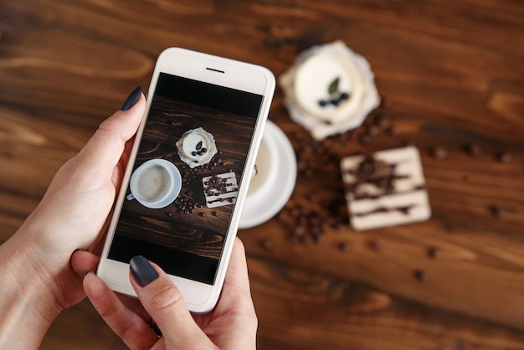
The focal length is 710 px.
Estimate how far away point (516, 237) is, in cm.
46.9
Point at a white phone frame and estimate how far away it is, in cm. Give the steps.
Position in the image: (220, 78)
Opposite edges: (135, 294), (223, 58)
Size in the image = √((223 − 135)² + (294 − 58)²) = 252 px
True size ≈ 13.7 cm
Distance from the camera = focal length × true size / size in the image = 710 × 13.7 / 252 = 38.6 cm
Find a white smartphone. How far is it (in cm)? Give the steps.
Position in the image: (190, 173)
Opposite edges: (135, 294), (220, 58)
Size in the image = √((220 − 135)² + (294 − 58)²) = 251 px
True size ≈ 13.5 cm
Distance from the camera = focal length × true size / size in the image = 710 × 13.5 / 251 = 38.2 cm
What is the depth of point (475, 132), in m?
0.48
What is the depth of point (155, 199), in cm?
38.1
